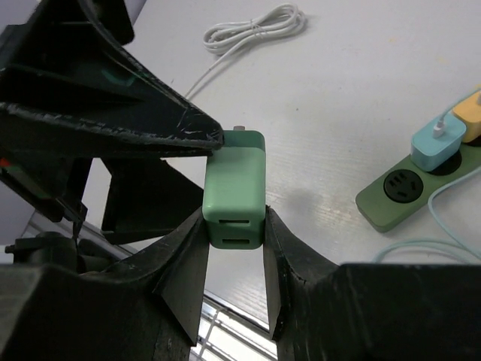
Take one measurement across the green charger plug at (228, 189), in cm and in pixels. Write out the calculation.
Physical size ≈ 2.5 cm
Edge pixels: (204, 189), (264, 189)
Apparent size = 264 − 204 = 60 px
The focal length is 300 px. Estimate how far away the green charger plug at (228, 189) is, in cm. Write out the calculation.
Depth = focal length × physical size / apparent size = 300 × 2.5 / 60 = 12.5 cm
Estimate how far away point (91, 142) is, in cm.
10.9
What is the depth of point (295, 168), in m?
0.397
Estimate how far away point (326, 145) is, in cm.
38.8
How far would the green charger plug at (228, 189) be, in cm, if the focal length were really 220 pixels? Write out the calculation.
Depth = focal length × physical size / apparent size = 220 × 2.5 / 60 = 9.2 cm
